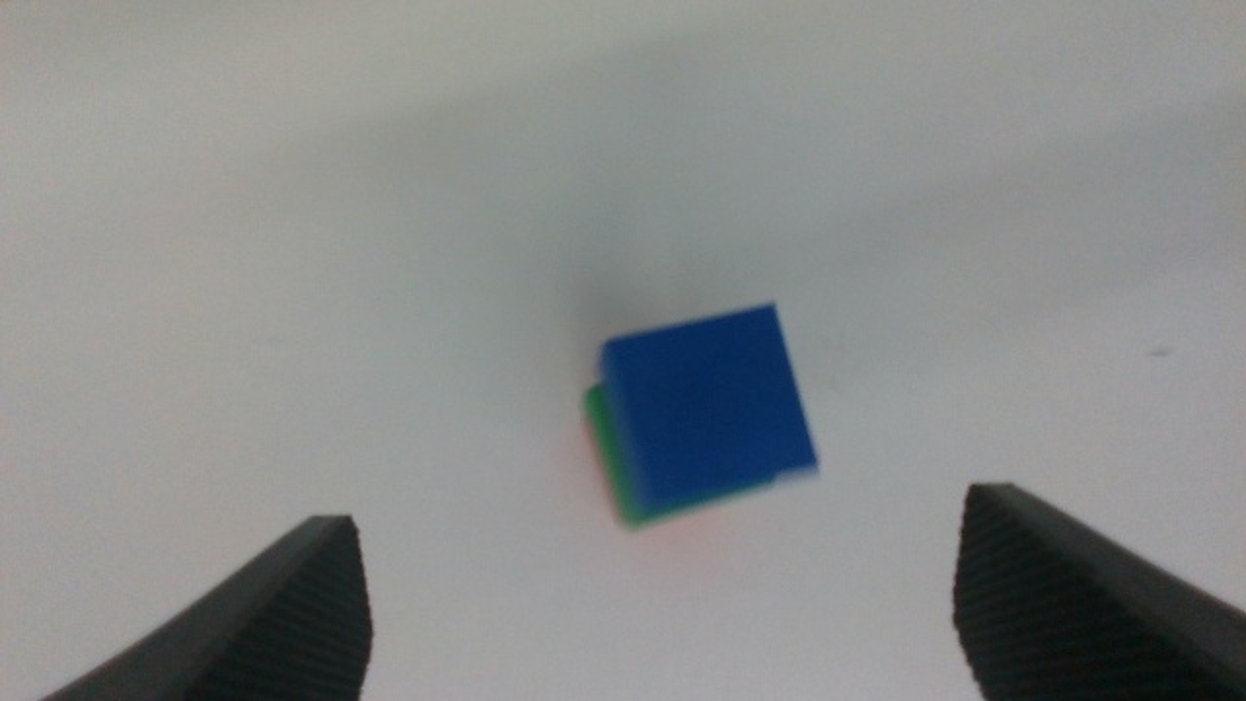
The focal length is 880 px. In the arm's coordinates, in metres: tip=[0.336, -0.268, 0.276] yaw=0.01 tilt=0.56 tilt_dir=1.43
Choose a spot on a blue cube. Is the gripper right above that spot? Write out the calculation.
Blue cube: pixel (694, 400)
Where the gripper would land: (589, 527)
Offset right in the image ≈ 0.026 m
Offset up in the image ≈ 0.038 m
Image right, in the arm's axes = (cos(yaw), sin(yaw)) = (cos(0.01), sin(0.01)) = (1.000, 0.010)
Image up, in the arm's axes = (-sin(yaw), cos(yaw)) = (-0.010, 1.000)
Move = offset right × image right + offset up × image up = 0.026 × (1.000, 0.010) + 0.038 × (-0.010, 1.000) = (0.026, 0.038) m
Target = tip + move = (0.336, -0.268) + (0.026, 0.038) = (0.362, -0.230) m
Distance to move = √(0.026² + 0.038²) = 0.046 m
Lined up (within 0.02 m)? 0.046 ≥ 0.02, so no
